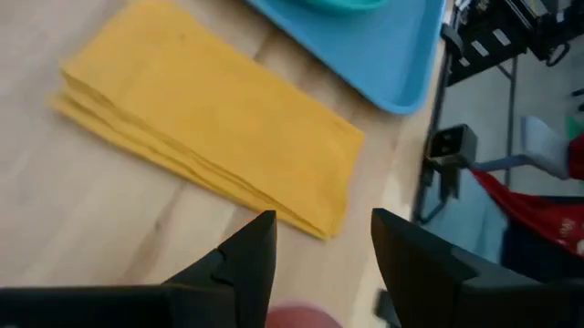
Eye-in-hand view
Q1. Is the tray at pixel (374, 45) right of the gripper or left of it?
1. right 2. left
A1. 1

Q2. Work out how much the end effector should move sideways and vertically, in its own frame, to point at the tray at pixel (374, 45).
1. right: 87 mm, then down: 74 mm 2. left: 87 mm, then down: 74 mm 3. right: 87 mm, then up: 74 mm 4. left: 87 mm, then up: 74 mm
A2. 3

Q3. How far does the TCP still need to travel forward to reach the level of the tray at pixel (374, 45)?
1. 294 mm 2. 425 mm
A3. 1

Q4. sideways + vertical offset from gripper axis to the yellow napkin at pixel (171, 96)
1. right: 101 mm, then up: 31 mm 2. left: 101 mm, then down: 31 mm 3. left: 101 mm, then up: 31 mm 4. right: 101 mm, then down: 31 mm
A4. 3

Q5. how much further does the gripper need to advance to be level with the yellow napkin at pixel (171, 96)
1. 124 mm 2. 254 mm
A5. 1

